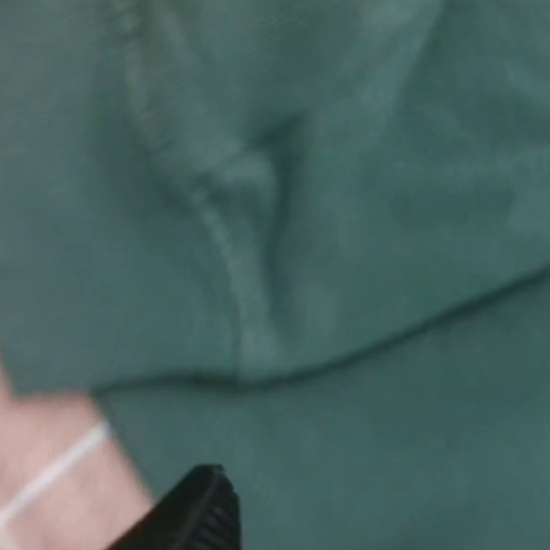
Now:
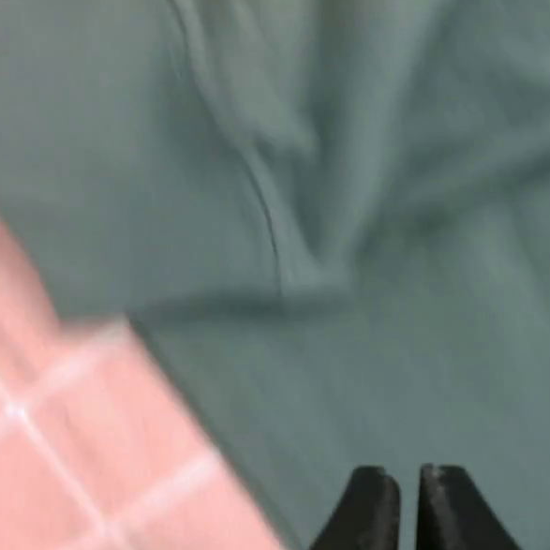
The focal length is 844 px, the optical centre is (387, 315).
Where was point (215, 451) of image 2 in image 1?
hidden
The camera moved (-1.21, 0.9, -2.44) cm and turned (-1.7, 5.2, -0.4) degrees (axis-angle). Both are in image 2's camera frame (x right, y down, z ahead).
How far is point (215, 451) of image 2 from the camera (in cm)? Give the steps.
In image 1: hidden, so can't triangulate
Depth ≈ 20.1 cm
